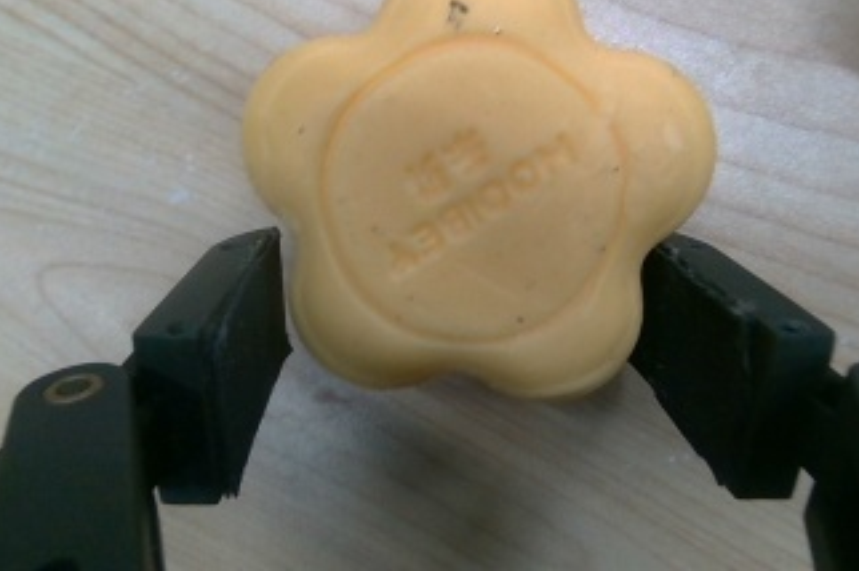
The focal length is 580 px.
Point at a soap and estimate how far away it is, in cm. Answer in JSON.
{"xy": [481, 150], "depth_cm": 6.9}
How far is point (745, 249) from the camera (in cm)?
10.4
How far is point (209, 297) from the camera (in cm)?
7.2
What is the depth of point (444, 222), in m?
0.072
